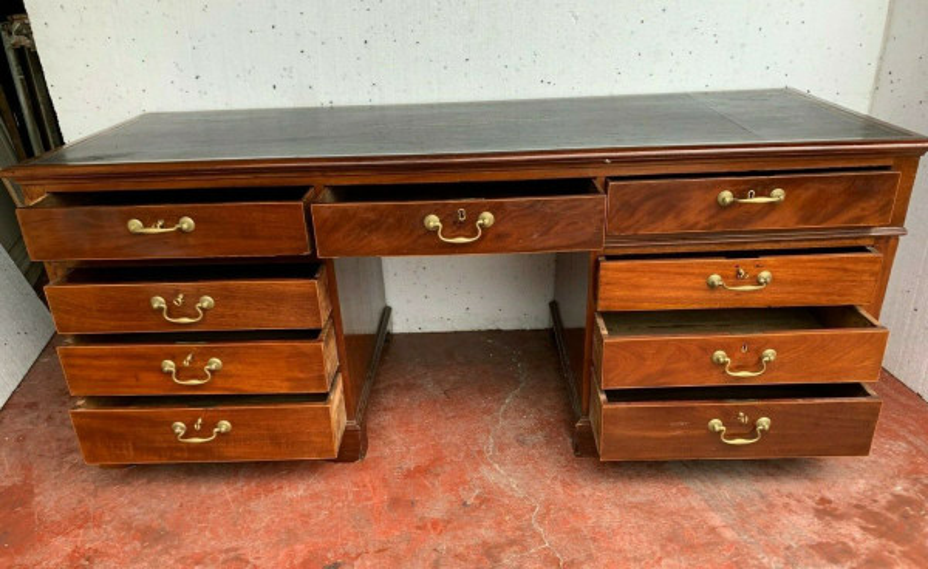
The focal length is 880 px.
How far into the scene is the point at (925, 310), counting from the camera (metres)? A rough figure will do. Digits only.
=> 2.1
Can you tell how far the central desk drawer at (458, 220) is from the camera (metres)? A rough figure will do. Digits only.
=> 1.7
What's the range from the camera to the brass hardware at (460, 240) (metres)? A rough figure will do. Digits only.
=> 1.7
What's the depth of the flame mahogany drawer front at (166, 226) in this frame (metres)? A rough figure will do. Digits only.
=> 1.7
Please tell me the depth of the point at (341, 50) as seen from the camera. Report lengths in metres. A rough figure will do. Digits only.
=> 2.2
